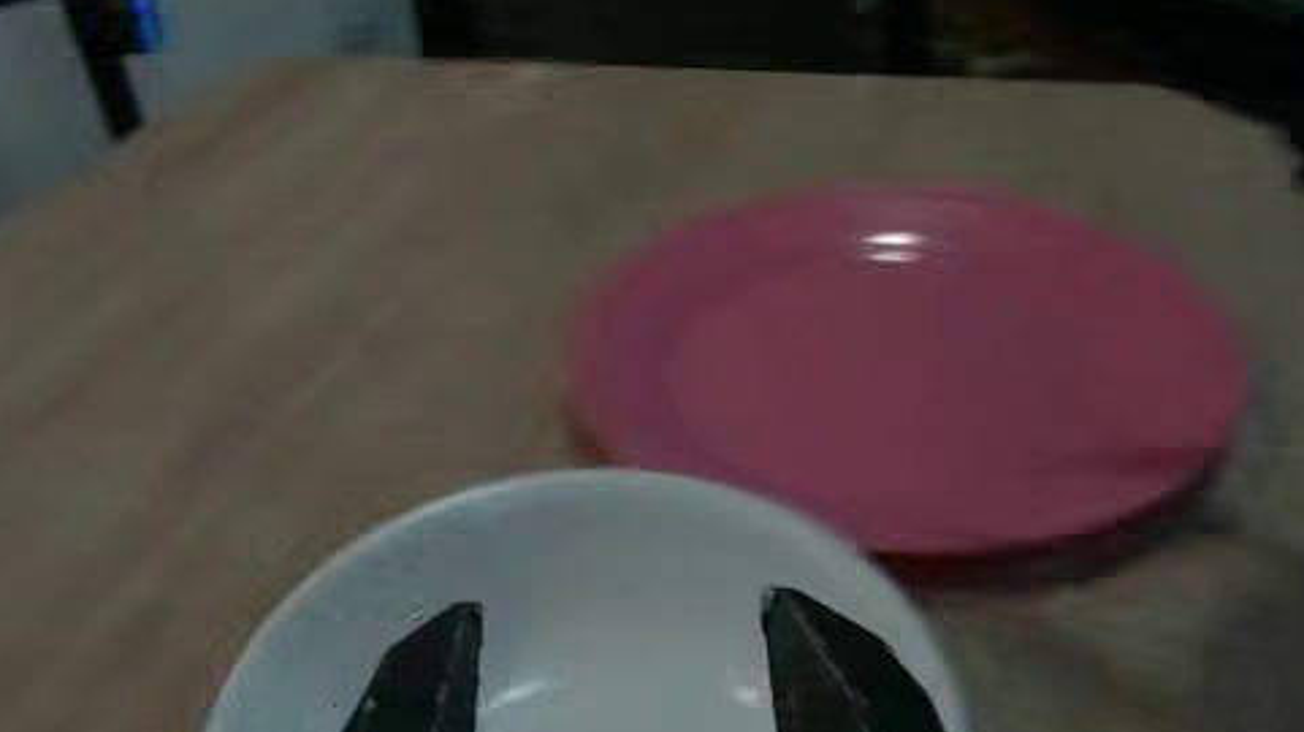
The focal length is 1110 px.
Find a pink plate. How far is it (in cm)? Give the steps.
Position in the image: (901, 359)
Opposite edges: (570, 374), (1245, 374)
Apparent size = 1245 - 570 = 675 px
True size ≈ 19.4 cm
Depth = focal length × true size / apparent size = 1110 × 19.4 / 675 = 31.9 cm
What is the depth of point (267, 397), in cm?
39.6
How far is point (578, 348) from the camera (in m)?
0.37
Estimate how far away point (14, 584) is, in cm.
33.8
